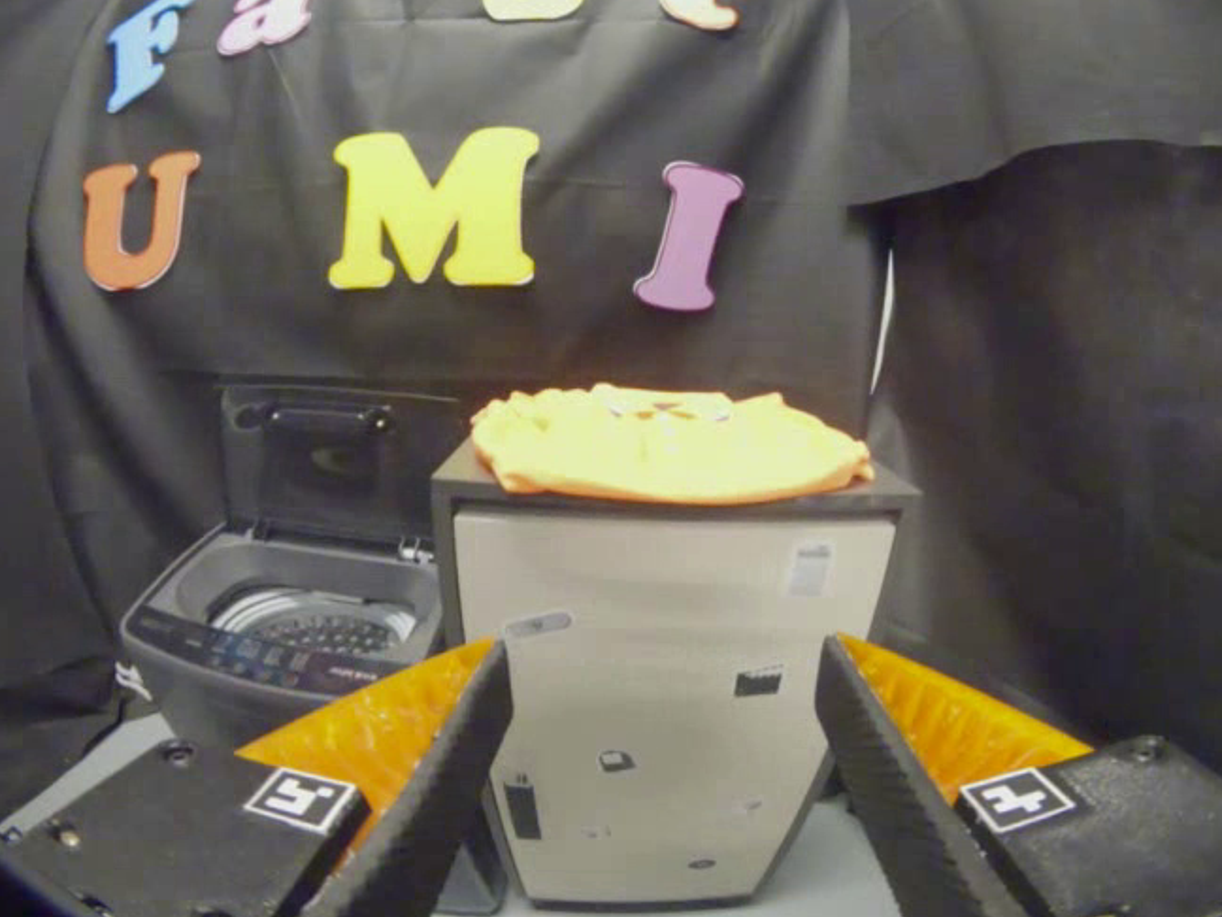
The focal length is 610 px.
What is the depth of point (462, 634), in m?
0.424
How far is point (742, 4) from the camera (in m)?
0.902
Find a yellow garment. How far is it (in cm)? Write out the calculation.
Location: (610, 442)
Endpoints: (471, 432), (868, 458)
Size in pixels = √((868 − 471)² + (458 − 432)²) = 398 px
Actual size ≈ 31.1 cm
Depth = focal length × actual size / size in pixels = 610 × 31.1 / 398 = 47.7 cm
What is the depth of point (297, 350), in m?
0.933
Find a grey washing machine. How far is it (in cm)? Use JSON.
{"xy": [283, 616], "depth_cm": 65.7}
